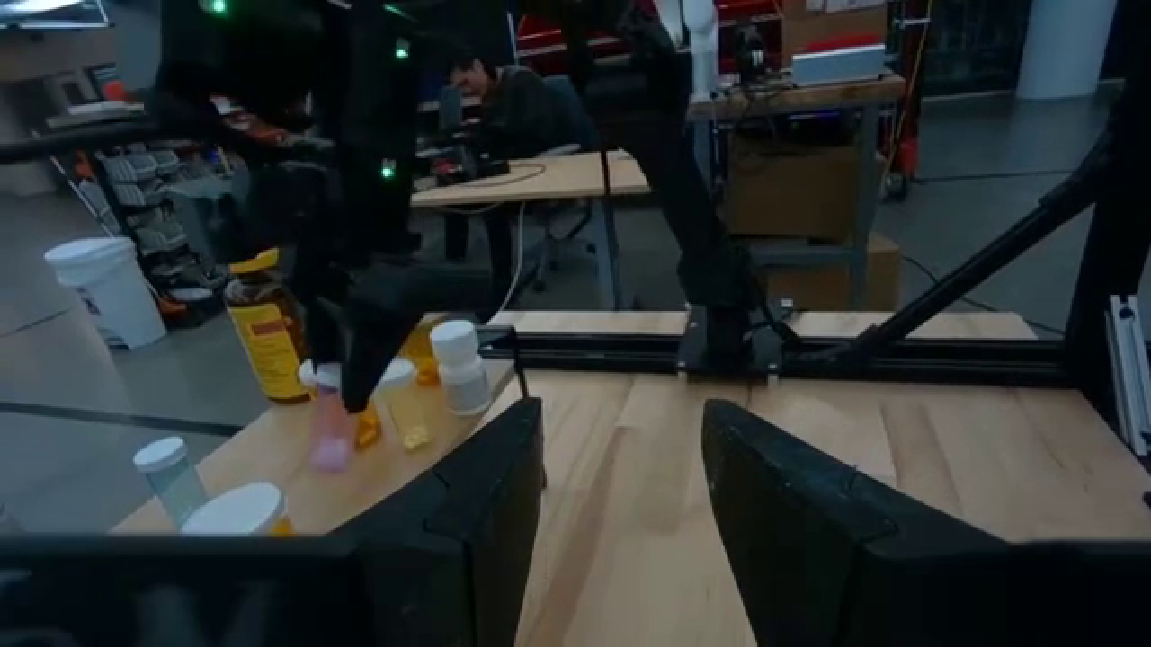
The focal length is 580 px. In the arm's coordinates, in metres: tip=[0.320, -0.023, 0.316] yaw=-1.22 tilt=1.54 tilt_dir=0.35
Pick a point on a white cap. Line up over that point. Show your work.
White cap: pixel (245, 511)
Spot straight below the gripper: below the picture
Error right in the picture ≈ -0.183 m
Error up in the picture ≈ 0.132 m
Picture right, in the arm's axes = (cos(yaw), sin(yaw)) = (cos(-1.22), sin(-1.22)) = (0.344, -0.939)
Picture up, in the arm's axes = (-sin(yaw), cos(yaw)) = (0.939, 0.344)
Move = error right * picture right + error up * picture up = -0.183 * (0.344, -0.939) + 0.132 * (0.939, 0.344) = (0.061, 0.217) m
Goal = tip + move = (0.320, -0.023) + (0.061, 0.217) = (0.381, 0.194) m
Distance to move = sqrt(0.061^2 + 0.217^2) = 0.225 m
Already lined up (within 0.02 m)? 0.225 >= 0.02, so no
